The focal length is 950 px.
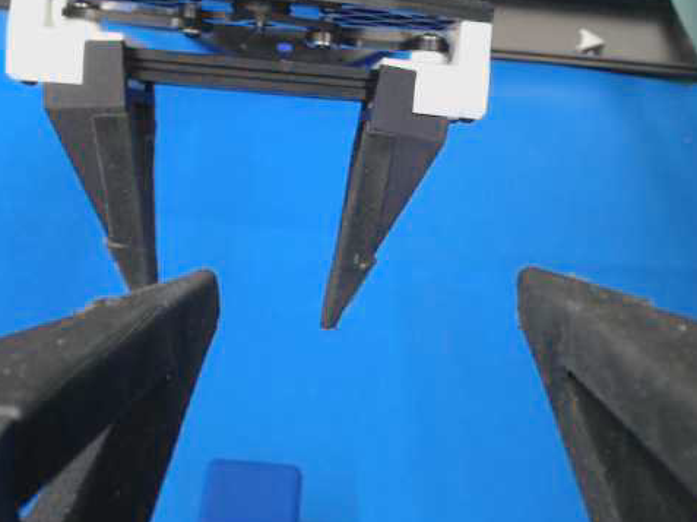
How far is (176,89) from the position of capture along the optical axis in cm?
70.1

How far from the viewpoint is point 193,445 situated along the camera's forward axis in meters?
0.461

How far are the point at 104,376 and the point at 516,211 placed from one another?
541mm

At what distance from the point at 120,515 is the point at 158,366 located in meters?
0.020

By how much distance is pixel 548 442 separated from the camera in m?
0.490

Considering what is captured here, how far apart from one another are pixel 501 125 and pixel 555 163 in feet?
0.177

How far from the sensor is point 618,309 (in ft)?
0.415

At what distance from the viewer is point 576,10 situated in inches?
34.26

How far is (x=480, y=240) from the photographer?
60.6cm

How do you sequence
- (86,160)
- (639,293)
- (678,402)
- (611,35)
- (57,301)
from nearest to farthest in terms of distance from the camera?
(678,402) → (86,160) → (57,301) → (639,293) → (611,35)

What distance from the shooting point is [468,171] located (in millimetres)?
659

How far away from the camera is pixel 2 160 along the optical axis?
61.4 centimetres

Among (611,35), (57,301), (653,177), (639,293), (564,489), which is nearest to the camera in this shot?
(564,489)

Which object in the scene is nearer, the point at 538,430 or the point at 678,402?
the point at 678,402

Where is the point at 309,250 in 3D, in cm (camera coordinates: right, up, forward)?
(-2.4, 0.6, 58.2)

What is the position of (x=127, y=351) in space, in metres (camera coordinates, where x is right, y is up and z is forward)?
(-0.027, -0.011, 0.118)

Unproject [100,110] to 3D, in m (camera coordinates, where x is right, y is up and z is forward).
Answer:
(-0.066, 0.040, 0.255)

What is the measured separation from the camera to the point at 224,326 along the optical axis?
1.722 ft

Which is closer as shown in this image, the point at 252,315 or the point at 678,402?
the point at 678,402

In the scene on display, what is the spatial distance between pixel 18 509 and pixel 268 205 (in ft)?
1.716

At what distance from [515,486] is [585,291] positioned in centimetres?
34.7

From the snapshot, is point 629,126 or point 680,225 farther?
point 629,126

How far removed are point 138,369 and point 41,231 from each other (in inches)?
18.53
